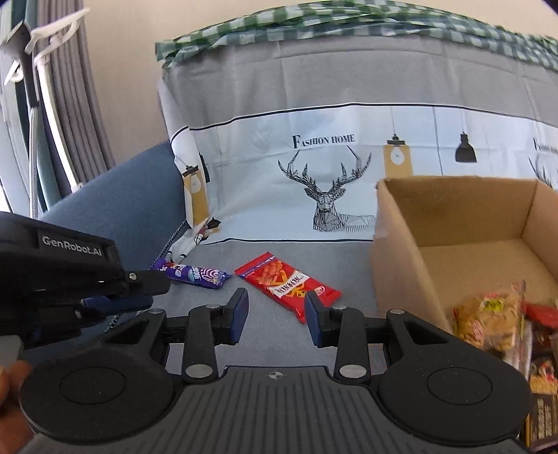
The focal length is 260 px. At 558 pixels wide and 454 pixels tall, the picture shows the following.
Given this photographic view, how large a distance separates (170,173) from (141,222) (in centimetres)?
13.4

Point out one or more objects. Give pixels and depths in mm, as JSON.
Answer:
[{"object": "blue sofa armrest", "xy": [132, 206], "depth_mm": 345}, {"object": "purple snack packet", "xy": [193, 274], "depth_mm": 351}, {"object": "grey sofa seat", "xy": [265, 328], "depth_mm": 287}, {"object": "green checked cloth", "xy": [349, 24], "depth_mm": 402}, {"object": "red snack packet", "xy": [288, 282], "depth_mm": 339}, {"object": "open cardboard box", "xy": [464, 223], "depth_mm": 294}]

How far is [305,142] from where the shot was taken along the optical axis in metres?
0.51

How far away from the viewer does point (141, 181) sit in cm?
38.6

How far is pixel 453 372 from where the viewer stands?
48 mm

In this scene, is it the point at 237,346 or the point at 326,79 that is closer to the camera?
the point at 237,346

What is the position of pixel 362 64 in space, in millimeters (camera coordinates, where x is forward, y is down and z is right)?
(440, -355, 178)

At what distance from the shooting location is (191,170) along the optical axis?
459 millimetres

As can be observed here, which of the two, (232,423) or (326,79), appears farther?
(326,79)

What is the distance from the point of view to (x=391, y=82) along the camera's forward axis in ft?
1.45

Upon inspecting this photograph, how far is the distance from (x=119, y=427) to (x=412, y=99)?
60.8 centimetres

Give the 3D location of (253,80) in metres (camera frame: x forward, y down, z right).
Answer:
(0.484, -0.326, -0.050)

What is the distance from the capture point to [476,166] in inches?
16.98

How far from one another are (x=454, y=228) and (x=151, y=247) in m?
0.45

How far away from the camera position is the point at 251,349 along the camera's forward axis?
0.26 metres

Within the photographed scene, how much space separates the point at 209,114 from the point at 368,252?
0.43 metres

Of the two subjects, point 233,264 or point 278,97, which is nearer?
point 233,264

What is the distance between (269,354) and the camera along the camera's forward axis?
0.840ft
